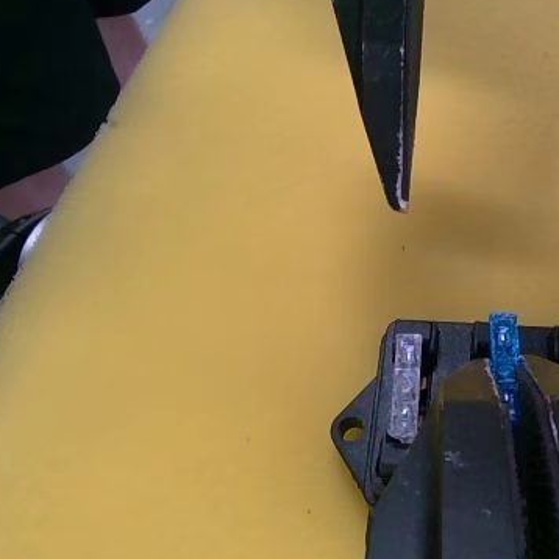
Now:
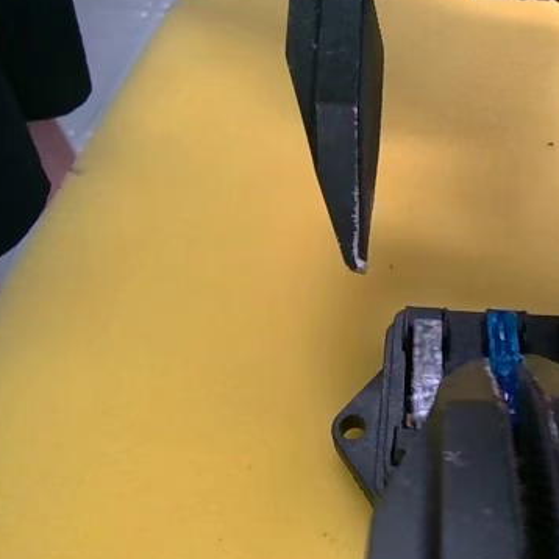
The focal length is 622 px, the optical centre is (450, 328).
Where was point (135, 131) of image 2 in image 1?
[170, 81]
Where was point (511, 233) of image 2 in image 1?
[531, 220]
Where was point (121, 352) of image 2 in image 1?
[142, 314]
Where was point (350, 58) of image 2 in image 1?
moved
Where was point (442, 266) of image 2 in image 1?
[455, 251]
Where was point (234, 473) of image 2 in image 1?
[235, 444]
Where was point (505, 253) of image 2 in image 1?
[521, 242]
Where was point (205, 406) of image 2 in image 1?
[214, 376]
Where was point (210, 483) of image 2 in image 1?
[212, 450]
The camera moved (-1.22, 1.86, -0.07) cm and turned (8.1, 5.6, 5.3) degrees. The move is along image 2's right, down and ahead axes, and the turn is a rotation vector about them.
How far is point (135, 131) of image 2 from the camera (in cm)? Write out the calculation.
Match in image 1: (170, 81)
Lens distortion: small
With the camera's turn undone = (170, 81) rotated by (-8.1, -5.6, -5.3) degrees = (89, 198)
Disparity in y = 198 − 131 = 67 px
Pixels from centre = 198 − 328 = -130 px
Depth = (focal length × move down − pixels from centre × move ahead) ÷ disparity = (622 × 1.86 − (-130) × (-0.07)) ÷ 67 = (1156.92 − 9.1) ÷ 67 = 1147.82 ÷ 67 = 17.1 cm
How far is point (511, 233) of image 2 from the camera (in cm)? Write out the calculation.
Match in image 1: (531, 220)
Lens distortion: small
With the camera's turn undone = (531, 220) rotated by (-8.1, -5.6, -5.3) degrees = (463, 305)
Disparity in y = 305 − 233 = 72 px
Pixels from centre = 305 − 328 = -23 px
Depth = (focal length × move down − pixels from centre × move ahead) ÷ disparity = (622 × 1.86 − (-23) × (-0.07)) ÷ 72 = (1156.92 − 1.61) ÷ 72 = 1155.31 ÷ 72 = 16.0 cm
